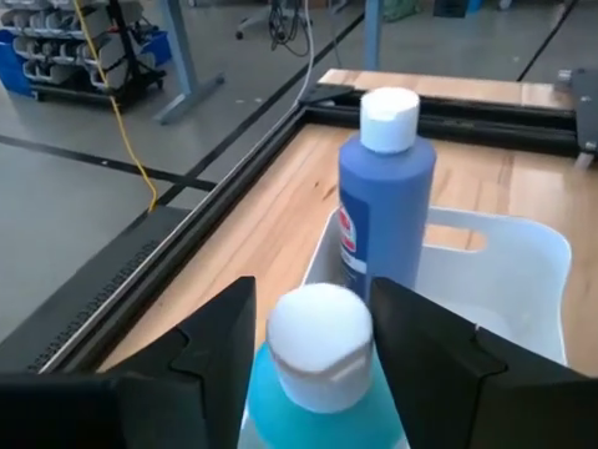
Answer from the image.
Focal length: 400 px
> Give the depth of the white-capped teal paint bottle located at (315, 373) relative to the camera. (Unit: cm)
8.8 centimeters
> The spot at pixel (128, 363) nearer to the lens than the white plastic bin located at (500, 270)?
yes
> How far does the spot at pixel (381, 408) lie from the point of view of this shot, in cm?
10.5 centimeters
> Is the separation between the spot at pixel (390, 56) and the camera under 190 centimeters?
no
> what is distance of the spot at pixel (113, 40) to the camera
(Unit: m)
2.467 meters
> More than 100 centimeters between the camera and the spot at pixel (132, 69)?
yes
